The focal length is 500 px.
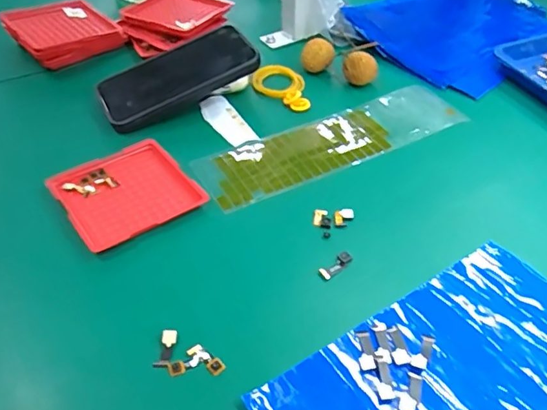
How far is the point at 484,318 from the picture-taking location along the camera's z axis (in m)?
0.343

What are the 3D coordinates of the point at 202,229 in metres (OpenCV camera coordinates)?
(-0.057, 0.020, 0.404)

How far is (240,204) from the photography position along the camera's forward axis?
41.8 centimetres

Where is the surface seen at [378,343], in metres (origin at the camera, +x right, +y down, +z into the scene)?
(0.068, 0.091, 0.326)

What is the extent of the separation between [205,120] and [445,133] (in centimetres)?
23.6

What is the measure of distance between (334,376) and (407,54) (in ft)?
1.359

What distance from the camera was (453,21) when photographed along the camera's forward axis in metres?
0.661

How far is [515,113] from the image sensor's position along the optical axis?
521mm

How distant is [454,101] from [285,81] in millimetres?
183

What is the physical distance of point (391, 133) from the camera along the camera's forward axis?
0.493 meters

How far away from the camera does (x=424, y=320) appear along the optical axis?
13.33 inches

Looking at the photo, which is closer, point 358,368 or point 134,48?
point 358,368

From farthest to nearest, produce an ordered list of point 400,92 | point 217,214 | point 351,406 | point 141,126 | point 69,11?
point 69,11
point 400,92
point 141,126
point 217,214
point 351,406

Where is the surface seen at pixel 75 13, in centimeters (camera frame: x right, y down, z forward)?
(-23.2, -22.4, 59.6)

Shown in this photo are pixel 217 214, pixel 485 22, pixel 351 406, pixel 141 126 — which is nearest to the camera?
pixel 351 406

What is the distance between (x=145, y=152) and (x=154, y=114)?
4.1cm

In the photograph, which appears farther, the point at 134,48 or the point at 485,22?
the point at 485,22

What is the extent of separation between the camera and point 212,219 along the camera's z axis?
40.8cm

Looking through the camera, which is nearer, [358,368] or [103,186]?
[358,368]

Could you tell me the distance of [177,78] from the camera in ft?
1.634

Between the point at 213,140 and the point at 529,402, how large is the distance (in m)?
0.327

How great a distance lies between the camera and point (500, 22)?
66.6 centimetres

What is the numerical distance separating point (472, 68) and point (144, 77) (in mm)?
363
